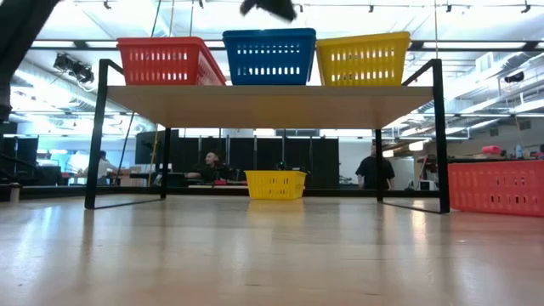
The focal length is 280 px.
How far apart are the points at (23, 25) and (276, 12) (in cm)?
41.7
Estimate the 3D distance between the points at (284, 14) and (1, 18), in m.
0.452
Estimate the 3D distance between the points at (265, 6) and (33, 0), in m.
0.375
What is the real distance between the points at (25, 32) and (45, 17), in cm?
4.3
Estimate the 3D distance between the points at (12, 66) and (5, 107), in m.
0.061
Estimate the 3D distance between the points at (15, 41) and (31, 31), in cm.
3.1
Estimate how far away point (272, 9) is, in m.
0.563
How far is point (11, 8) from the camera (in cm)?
39.2
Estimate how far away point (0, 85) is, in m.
0.401
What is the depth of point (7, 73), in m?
0.407
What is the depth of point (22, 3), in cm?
39.6
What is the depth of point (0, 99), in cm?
39.6
